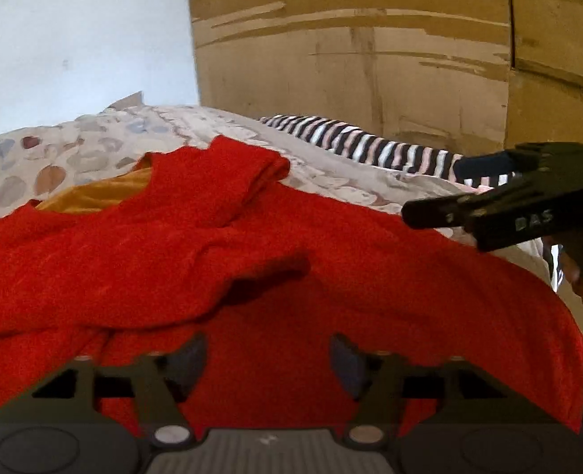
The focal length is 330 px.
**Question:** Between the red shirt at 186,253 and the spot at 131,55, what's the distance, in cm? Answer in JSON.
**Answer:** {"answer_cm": 139}

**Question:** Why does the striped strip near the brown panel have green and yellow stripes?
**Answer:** The strip's stripes are black and white, not green and yellow.

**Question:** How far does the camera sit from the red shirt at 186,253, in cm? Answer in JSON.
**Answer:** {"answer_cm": 22}

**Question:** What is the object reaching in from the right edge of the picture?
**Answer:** a black robot gripper

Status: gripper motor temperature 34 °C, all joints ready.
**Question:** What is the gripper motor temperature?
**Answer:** 34 °C

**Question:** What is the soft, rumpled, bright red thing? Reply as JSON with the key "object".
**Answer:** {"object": "red cloth"}

